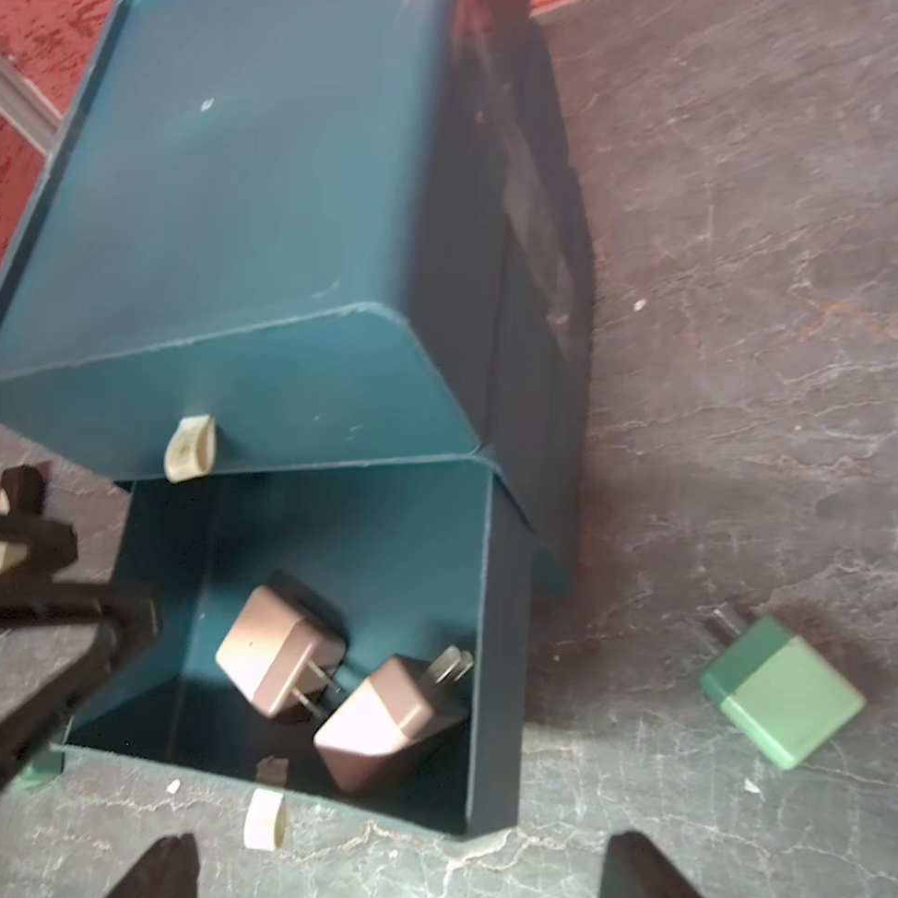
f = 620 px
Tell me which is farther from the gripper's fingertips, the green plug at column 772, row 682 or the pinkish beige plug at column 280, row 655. The green plug.
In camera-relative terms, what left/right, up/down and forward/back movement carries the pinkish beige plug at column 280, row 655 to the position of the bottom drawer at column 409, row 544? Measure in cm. Right by 5.6 cm, up by 4.4 cm and forward by 2.0 cm.
